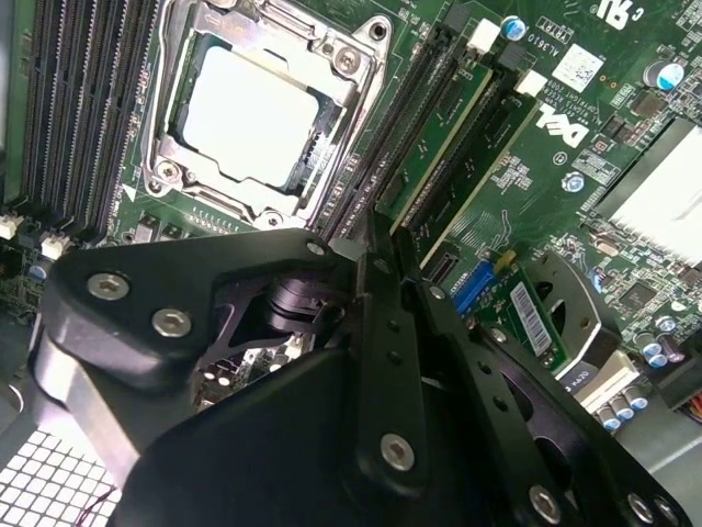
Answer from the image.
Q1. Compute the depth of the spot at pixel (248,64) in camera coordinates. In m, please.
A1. It's roughly 0.149 m from the lens.

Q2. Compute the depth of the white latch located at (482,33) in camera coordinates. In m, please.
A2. It's roughly 0.130 m from the lens.

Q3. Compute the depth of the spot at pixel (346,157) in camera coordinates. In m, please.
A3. It's roughly 0.169 m from the lens.

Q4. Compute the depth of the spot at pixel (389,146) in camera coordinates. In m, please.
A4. It's roughly 0.166 m from the lens.

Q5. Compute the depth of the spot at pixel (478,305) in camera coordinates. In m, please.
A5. It's roughly 0.183 m from the lens.

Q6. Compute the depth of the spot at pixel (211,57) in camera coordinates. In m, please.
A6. It's roughly 0.149 m from the lens.

